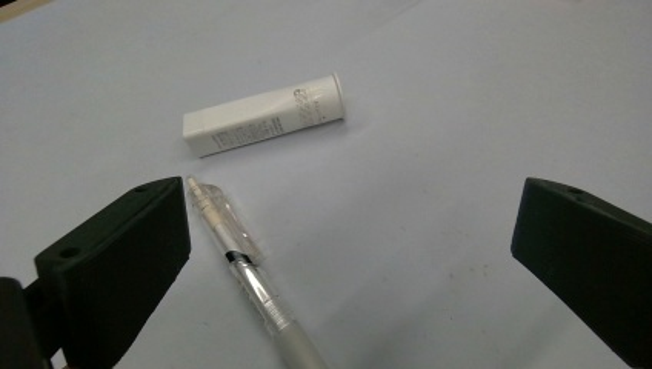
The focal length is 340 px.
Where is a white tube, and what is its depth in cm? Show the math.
Location: (265, 116)
Edge pixels: (185, 138), (341, 95)
Size in the image = √((341 − 185)² + (138 − 95)²) = 162 px
Actual size ≈ 8.7 cm
Distance = focal length × actual size ÷ size in the image = 340 × 8.7 ÷ 162 = 18.3 cm
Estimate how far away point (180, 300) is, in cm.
15.2
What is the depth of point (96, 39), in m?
0.277
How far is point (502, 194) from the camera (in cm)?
16.1
